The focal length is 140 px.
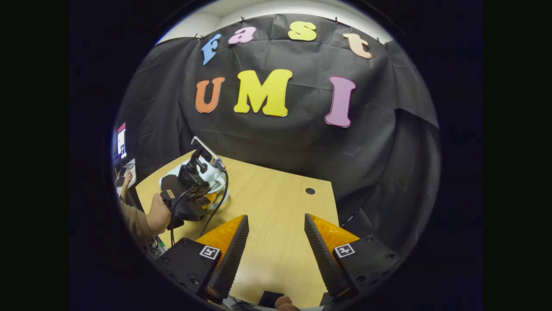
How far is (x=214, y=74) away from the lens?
77.5cm

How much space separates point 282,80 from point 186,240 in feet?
2.720

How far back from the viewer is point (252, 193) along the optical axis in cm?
63.8

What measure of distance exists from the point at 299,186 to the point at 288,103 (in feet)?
1.759

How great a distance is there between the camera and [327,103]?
65.0cm

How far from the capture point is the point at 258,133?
81.7cm

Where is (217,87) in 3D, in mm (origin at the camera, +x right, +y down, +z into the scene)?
(-439, -596, 808)

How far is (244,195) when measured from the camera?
0.619 meters

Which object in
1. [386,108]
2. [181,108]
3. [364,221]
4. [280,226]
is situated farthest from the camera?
[181,108]

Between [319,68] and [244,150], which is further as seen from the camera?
[244,150]

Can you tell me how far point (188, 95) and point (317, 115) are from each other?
114.1 centimetres

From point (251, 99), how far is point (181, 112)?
2.787 ft

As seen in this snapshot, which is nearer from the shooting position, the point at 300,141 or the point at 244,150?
the point at 300,141

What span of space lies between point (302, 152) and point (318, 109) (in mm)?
299

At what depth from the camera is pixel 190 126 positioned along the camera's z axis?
1052mm

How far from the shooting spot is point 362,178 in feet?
2.613

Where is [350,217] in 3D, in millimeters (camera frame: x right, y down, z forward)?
(669, 613, 991)

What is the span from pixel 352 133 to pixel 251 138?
0.625 meters

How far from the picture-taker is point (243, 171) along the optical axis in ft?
2.715

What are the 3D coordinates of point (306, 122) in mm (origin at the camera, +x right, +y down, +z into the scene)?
(164, -227, 713)

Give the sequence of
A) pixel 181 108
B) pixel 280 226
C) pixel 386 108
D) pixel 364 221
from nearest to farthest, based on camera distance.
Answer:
pixel 280 226 < pixel 386 108 < pixel 364 221 < pixel 181 108

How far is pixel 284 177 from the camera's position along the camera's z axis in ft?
2.681

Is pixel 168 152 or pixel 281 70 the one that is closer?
pixel 281 70
